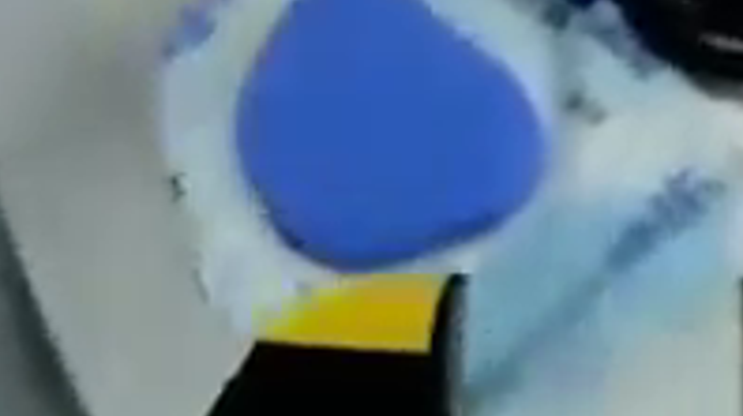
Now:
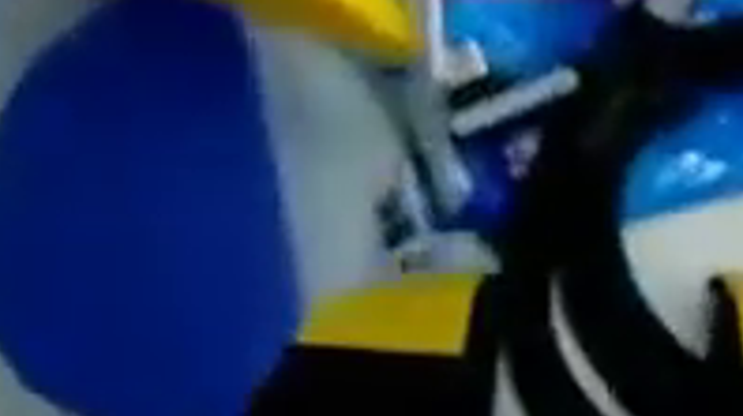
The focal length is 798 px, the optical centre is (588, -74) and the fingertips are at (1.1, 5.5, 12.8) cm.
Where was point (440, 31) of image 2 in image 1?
out of view
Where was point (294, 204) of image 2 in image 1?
[486, 43]
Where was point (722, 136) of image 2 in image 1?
out of view
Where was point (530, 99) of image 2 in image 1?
out of view
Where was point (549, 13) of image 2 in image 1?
out of view
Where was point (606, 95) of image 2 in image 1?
out of view
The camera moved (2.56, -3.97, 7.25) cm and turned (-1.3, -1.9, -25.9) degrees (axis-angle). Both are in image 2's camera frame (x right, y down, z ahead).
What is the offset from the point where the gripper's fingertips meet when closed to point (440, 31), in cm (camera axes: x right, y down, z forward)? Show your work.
Same point in image 1: out of view, so can't triangulate
Estimated depth ≈ 15.2 cm
Right of the camera = (x - centre x) · depth / focal length = (440 - 588) · 15.2 / 798 = -2.8 cm
Down from the camera = (y - centre y) · depth / focal length = (31 - (-74)) · 15.2 / 798 = 2.0 cm
From the fingertips = (right, down, depth) - fingertips = (-2.8, 2.0, 15.2) - (1.1, 5.5, 12.8) = (-3.9, -3.5, 2.4) cm
If I closed now, would that point be between the fingertips? no
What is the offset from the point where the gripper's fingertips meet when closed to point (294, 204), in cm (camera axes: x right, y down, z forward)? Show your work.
Same point in image 1: (486, 43)
Lens distortion: too large to triangulate
Estimated depth ≈ 13.6 cm
Right of the camera ≈ -5.5 cm
Down from the camera ≈ 5.2 cm
From the fingertips = (right, down, depth) - fingertips = (-5.5, 5.2, 13.6) - (1.1, 5.5, 12.8) = (-6.6, -0.3, 0.8) cm
If I closed now, would that point be between the fingertips? no
